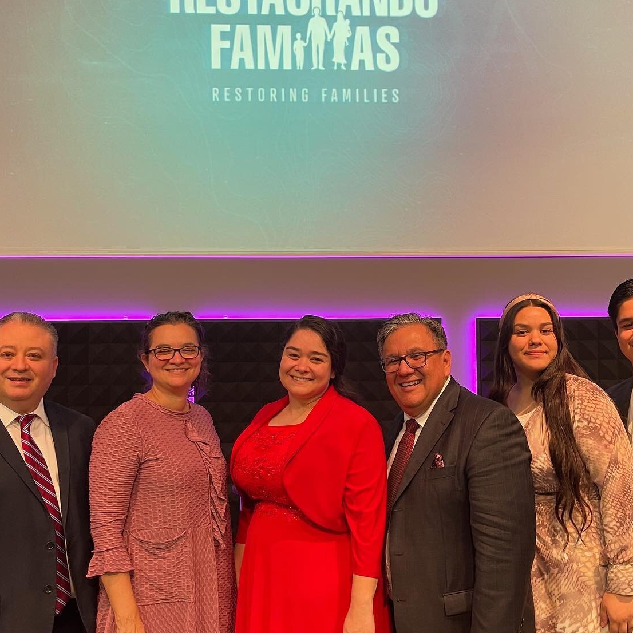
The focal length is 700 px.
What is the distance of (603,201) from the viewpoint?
12.7 feet

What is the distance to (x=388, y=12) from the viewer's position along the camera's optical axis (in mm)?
3861

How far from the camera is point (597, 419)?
2.05m

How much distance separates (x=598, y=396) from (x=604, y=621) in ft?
2.16

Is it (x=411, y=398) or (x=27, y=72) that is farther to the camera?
(x=27, y=72)

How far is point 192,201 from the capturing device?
3.81 m

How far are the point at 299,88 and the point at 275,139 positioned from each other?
0.31m

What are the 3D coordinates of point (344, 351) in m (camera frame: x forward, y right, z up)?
(2.26, 0.09, -0.11)

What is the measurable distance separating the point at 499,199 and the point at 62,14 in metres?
2.52

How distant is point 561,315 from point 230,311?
6.15 ft

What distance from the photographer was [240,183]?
383cm

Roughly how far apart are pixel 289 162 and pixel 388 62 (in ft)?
2.55

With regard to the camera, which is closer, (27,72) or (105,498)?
(105,498)

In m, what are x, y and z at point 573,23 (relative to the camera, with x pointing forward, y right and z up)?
(3.88, 1.42, 1.61)

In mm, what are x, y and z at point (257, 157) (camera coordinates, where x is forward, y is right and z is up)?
(3847, -314, 859)

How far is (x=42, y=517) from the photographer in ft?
6.95

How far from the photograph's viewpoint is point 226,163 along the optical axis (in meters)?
3.83

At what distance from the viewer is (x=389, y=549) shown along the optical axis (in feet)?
6.75

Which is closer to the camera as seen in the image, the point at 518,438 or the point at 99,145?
the point at 518,438

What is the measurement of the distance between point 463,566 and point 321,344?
2.57 ft

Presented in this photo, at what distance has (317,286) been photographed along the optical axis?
154 inches
